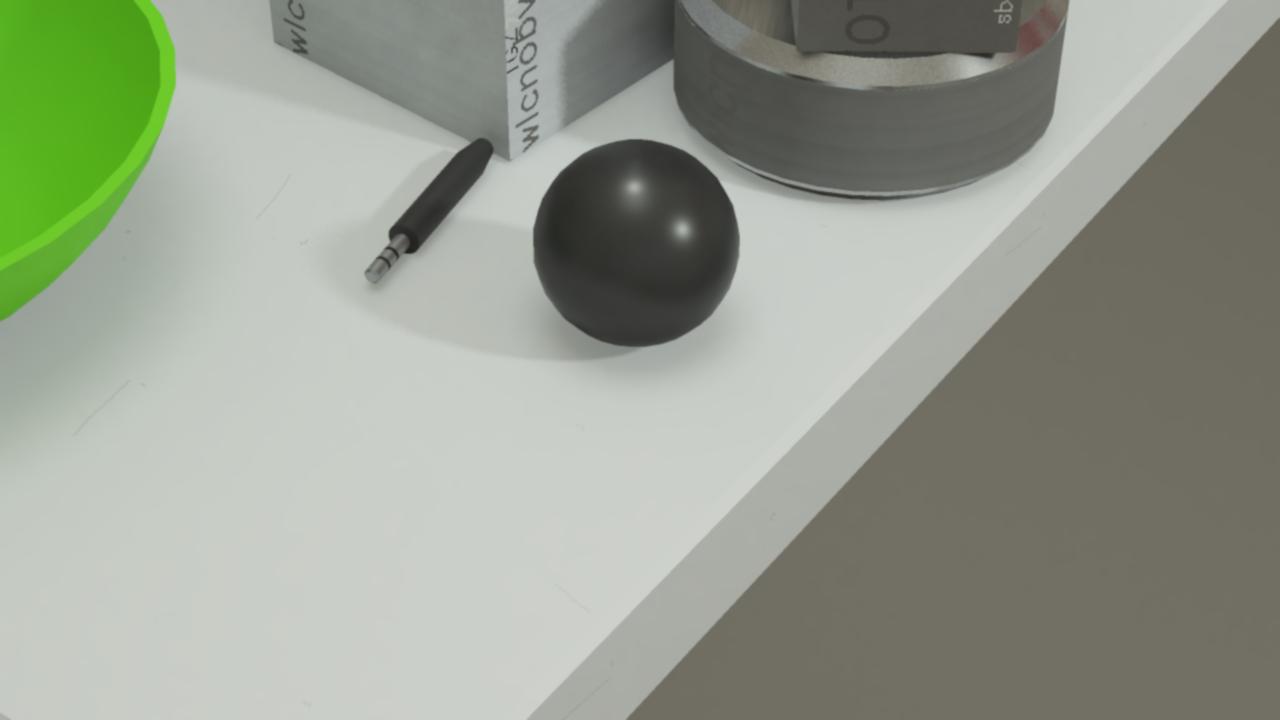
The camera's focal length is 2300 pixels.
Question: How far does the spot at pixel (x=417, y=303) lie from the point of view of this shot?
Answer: It's roughly 0.459 m from the lens.

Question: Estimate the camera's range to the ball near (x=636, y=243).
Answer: About 0.421 m.

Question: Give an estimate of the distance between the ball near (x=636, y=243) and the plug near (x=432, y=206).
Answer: Around 0.068 m, point to point.

